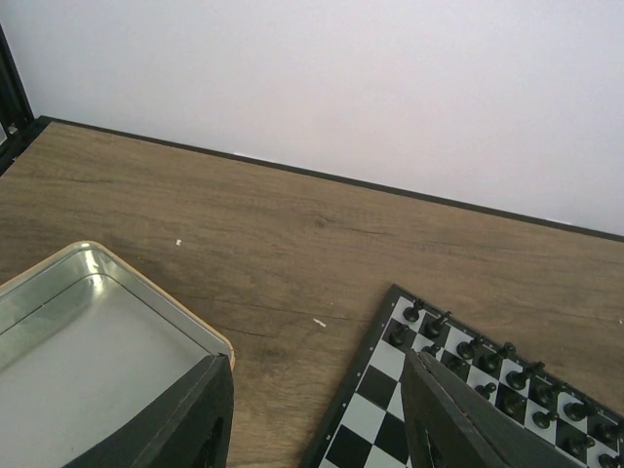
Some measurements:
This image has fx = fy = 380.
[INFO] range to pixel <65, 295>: 0.36 meters
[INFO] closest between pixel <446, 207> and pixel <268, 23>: pixel <268, 23>
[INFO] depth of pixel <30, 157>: 0.46 meters
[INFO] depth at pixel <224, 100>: 0.52 meters
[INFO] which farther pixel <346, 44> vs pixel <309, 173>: pixel <309, 173>
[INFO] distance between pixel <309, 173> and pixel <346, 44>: 0.19 meters
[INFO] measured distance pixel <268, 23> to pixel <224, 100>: 0.12 meters
